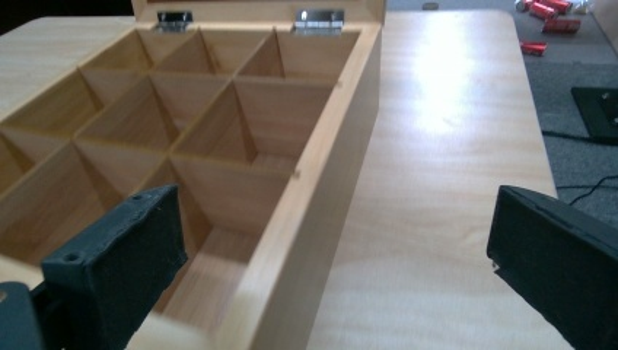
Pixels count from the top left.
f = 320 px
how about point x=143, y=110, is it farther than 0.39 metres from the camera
no
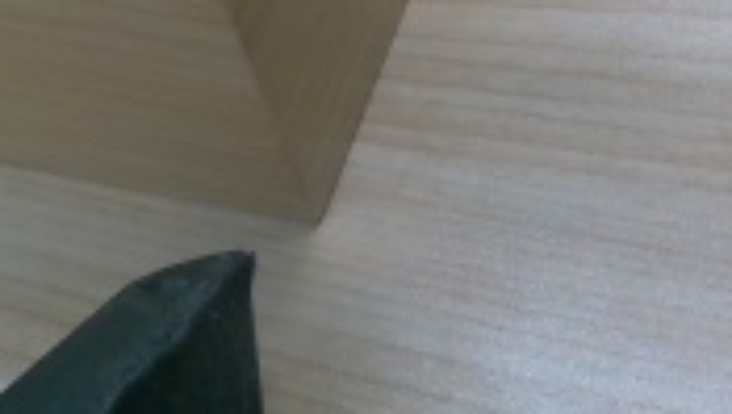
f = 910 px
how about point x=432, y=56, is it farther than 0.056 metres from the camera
yes
